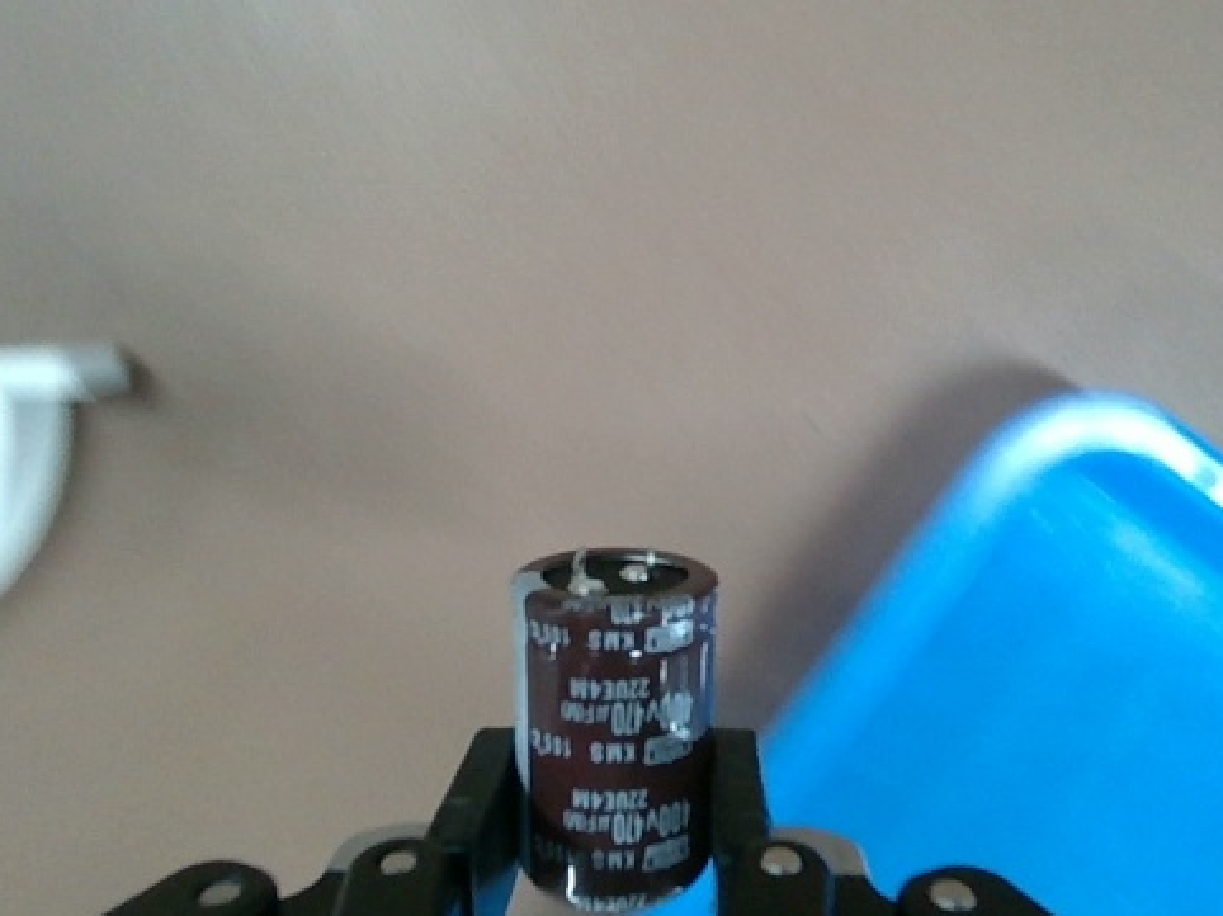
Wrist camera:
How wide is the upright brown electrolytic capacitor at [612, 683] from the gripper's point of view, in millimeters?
~28 mm
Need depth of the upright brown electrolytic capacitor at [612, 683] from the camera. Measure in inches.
~5.2 in
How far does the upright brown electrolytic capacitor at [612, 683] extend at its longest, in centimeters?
~5.2 cm
